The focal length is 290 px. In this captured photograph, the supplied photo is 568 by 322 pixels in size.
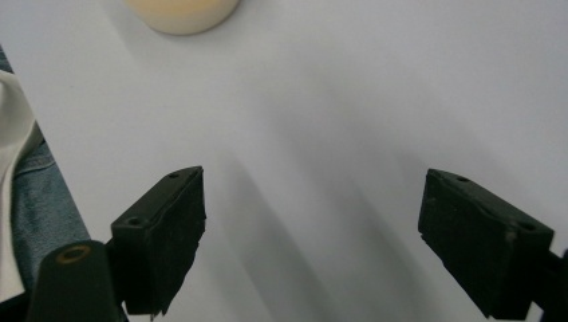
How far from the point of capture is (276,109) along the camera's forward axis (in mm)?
141

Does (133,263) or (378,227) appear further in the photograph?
(378,227)

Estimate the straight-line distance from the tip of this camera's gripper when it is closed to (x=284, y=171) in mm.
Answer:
22

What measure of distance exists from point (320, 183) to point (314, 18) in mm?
90

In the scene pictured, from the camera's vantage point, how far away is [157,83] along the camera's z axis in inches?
5.88

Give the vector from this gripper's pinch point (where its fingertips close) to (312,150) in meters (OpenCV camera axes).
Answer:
(0.005, -0.011, 0.022)

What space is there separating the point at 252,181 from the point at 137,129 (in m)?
0.06

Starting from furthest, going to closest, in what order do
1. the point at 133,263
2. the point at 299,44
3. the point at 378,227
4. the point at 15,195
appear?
1. the point at 15,195
2. the point at 299,44
3. the point at 378,227
4. the point at 133,263

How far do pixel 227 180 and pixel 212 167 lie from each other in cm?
1.1

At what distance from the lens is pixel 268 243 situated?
0.414ft

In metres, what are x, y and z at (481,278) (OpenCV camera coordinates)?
(0.048, 0.028, 0.069)

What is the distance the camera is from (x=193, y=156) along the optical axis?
5.39 inches

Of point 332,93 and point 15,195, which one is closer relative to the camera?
point 332,93

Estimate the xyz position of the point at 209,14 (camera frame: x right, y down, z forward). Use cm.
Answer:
(-3.8, -7.5, 14.9)

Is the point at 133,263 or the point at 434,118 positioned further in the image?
the point at 434,118

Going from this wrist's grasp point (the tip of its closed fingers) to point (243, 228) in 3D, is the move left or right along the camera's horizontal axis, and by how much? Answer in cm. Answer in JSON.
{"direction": "left", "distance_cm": 2.7}

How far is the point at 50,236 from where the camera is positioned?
0.676 ft

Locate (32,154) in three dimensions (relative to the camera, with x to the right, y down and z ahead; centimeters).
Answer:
(-19.6, -0.4, 22.5)

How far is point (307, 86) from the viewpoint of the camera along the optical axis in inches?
5.66

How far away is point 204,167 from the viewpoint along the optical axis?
0.450 feet

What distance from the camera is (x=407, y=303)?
116 mm

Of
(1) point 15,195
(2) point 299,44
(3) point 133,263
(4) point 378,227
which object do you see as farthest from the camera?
(1) point 15,195

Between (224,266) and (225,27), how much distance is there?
12.2 centimetres

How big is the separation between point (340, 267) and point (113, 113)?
0.13m

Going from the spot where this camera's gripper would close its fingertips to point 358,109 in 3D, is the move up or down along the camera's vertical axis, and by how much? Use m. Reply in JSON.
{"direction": "up", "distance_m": 0.032}

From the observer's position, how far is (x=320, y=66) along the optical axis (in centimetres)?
14.6
